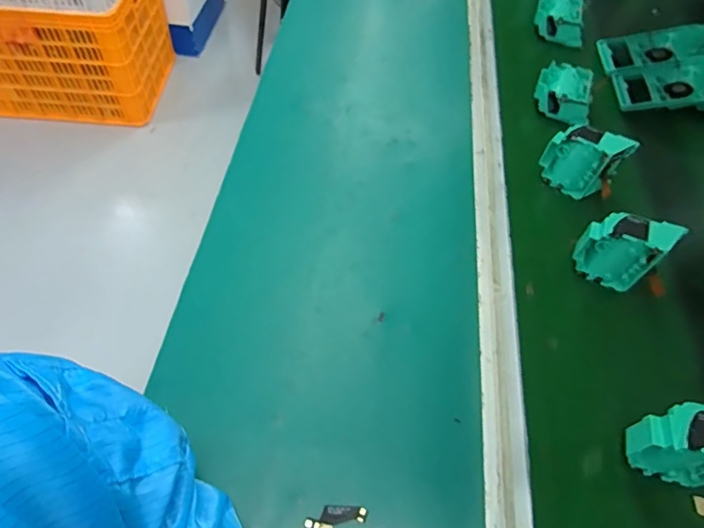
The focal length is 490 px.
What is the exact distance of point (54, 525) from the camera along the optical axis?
188 millimetres

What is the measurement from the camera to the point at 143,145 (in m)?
1.612

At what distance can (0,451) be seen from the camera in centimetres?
16.4

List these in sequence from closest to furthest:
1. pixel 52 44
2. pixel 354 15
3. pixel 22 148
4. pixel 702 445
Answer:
1. pixel 702 445
2. pixel 354 15
3. pixel 52 44
4. pixel 22 148

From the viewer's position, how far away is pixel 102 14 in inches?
52.82

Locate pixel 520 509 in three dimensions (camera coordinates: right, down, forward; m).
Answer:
(0.133, 0.195, 0.401)

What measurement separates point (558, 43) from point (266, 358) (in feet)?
2.215

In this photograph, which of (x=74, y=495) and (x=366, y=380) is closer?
(x=74, y=495)

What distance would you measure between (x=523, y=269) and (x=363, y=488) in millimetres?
287

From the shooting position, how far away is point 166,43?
1748 mm

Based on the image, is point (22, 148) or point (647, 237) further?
point (22, 148)

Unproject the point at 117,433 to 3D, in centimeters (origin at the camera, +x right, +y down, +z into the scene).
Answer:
(-13.4, 9.7, 26.7)

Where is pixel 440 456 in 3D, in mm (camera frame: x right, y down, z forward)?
(73, 160, 414)

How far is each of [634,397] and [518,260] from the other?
169 mm

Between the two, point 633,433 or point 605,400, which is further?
point 605,400

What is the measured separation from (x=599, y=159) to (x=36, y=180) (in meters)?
1.662

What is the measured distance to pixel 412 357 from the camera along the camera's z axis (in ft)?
1.528

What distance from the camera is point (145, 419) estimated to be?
0.294 m

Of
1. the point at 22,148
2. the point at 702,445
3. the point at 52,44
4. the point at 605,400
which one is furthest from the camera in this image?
the point at 22,148

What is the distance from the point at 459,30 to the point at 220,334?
617mm

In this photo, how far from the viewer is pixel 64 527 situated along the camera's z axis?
0.192 m

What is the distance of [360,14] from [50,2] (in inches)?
41.72

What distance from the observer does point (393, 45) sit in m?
0.742
